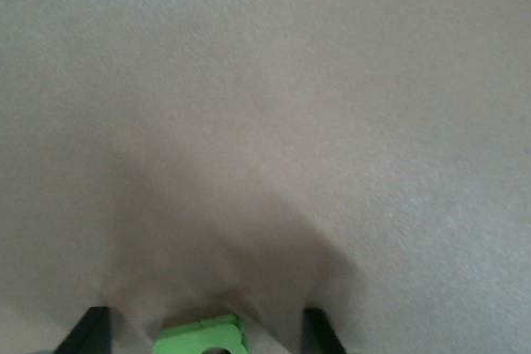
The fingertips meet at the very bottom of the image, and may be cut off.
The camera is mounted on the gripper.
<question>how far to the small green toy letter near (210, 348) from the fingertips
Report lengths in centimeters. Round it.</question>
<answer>approx. 2cm</answer>
